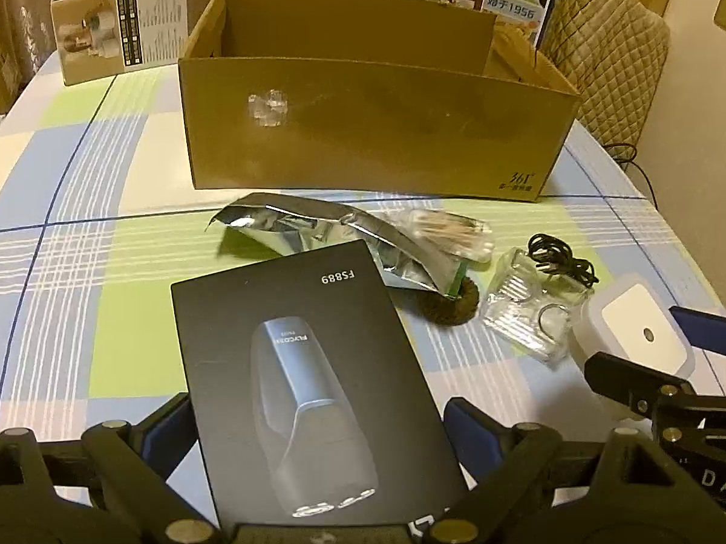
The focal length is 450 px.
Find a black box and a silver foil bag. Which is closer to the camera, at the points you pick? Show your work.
Black box: pixel (319, 423), depth ≈ 13.2 cm
Silver foil bag: pixel (288, 224), depth ≈ 31.1 cm
Compare the depths: 13.2 < 31.1
Closer: black box
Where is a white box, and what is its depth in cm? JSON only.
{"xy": [117, 19], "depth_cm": 45.4}
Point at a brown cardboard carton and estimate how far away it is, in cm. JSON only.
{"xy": [359, 90], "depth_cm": 31.1}
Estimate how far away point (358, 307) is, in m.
0.15
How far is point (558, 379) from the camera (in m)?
0.29
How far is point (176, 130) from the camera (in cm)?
44.0
